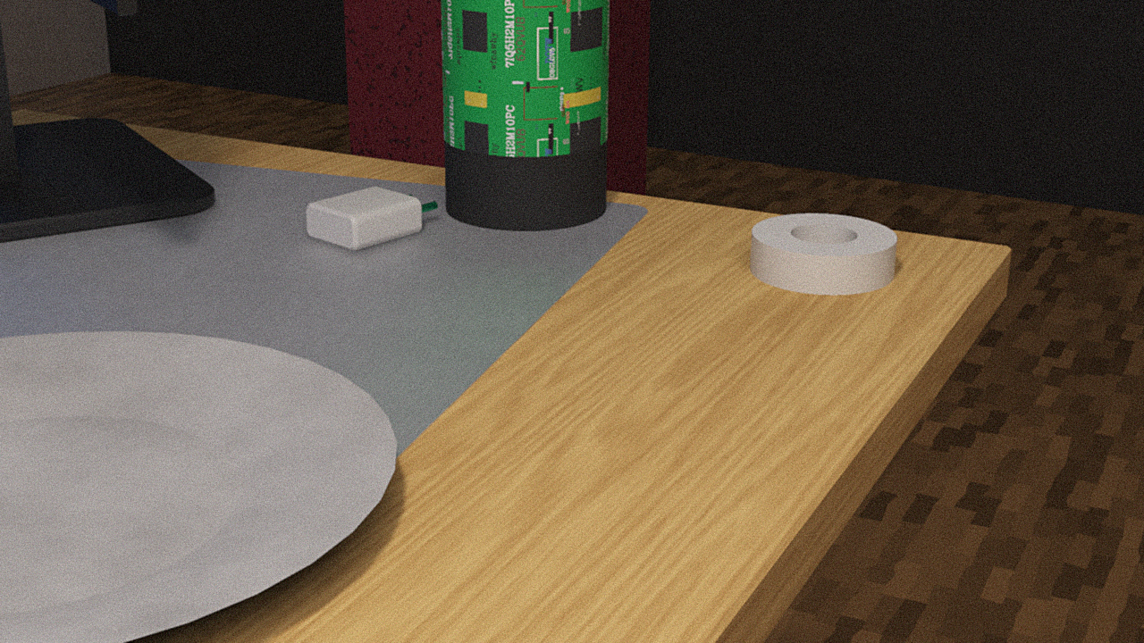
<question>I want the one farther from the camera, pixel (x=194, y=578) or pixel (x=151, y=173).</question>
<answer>pixel (x=151, y=173)</answer>
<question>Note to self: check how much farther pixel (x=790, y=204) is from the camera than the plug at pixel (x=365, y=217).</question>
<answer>250.5 centimeters</answer>
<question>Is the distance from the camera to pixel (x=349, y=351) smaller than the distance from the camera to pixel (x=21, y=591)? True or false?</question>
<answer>false</answer>
